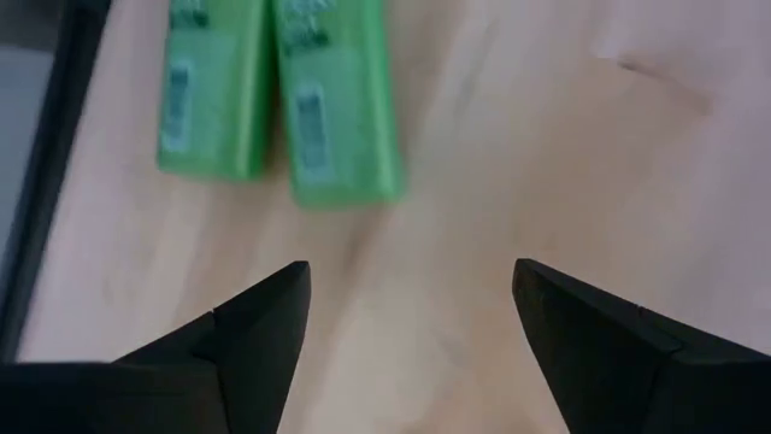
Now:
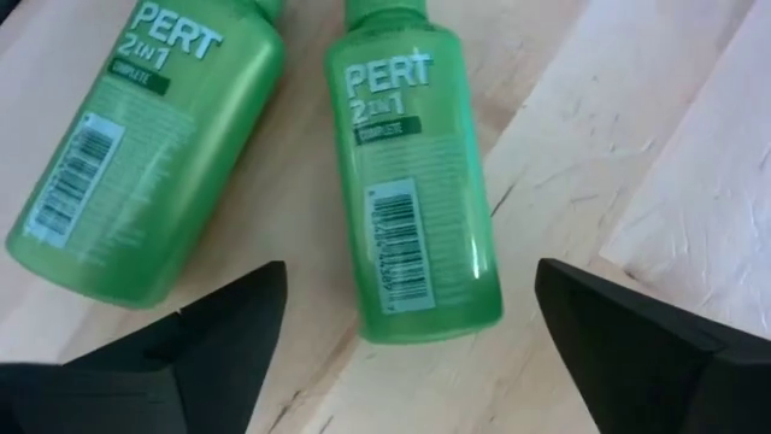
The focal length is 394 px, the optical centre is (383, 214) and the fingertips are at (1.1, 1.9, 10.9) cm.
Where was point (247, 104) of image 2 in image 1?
[265, 15]
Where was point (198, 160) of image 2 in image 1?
[246, 68]
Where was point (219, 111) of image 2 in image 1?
[248, 26]
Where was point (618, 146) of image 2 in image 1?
out of view
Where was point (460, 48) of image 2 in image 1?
out of view
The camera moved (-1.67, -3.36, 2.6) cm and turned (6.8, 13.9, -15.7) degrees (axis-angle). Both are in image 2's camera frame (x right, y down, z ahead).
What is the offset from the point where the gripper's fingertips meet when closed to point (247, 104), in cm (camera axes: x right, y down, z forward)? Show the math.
In image 1: (265, 15)
Lens distortion: small
Without the rotation = (265, 15) rotated by (-6.8, -13.9, 15.7) degrees = (219, 18)
Parallax in y = 18 - 104 = -86 px
Pixels from centre = 18 - 214 = -196 px
Depth = (focal length × move down - pixels from centre × move ahead) / parallax = (394 × (-3.36) - (-196) × 2.6) / (-86) = (-1323.84 - (-509.6)) / (-86) = -814.24 / (-86) = 9.5 cm
Right of the camera = (x - centre x) × depth / focal length = (247 - 383) × 9.5 / 394 = -3.3 cm
Down from the camera = (y - centre y) × depth / focal length = (104 - 214) × 9.5 / 394 = -2.7 cm
From the fingertips = (right, down, depth) - fingertips = (-3.3, -2.7, 9.5) - (1.1, 1.9, 10.9) = (-4.4, -4.6, -1.4) cm
Between the fingers? no
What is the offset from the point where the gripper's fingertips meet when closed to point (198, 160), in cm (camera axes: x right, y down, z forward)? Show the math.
In image 1: (246, 68)
Lens distortion: small
Without the rotation = (246, 68) rotated by (-6.8, -13.9, 15.7) degrees = (181, 60)
Parallax in y = 60 - 160 = -100 px
Pixels from centre = 60 - 214 = -154 px
Depth = (focal length × move down - pixels from centre × move ahead) / parallax = (394 × (-3.36) - (-154) × 2.6) / (-100) = (-1323.84 - (-400.4)) / (-100) = -923.44 / (-100) = 9.2 cm
Right of the camera = (x - centre x) × depth / focal length = (198 - 383) × 9.2 / 394 = -4.3 cm
Down from the camera = (y - centre y) × depth / focal length = (160 - 214) × 9.2 / 394 = -1.3 cm
From the fingertips = (right, down, depth) - fingertips = (-4.3, -1.3, 9.2) - (1.1, 1.9, 10.9) = (-5.4, -3.2, -1.7) cm
Between the fingers? no
